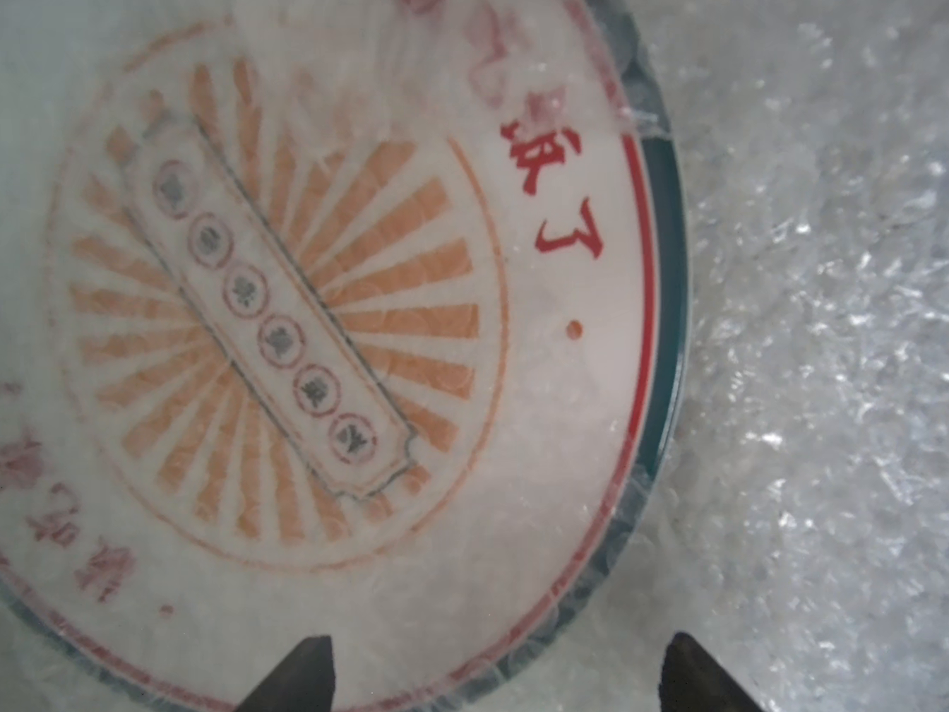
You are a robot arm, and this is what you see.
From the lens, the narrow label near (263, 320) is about ten centimetres away.
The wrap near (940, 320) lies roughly ten centimetres from the fingertips.
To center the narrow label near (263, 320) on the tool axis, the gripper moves five centimetres left and five centimetres up.
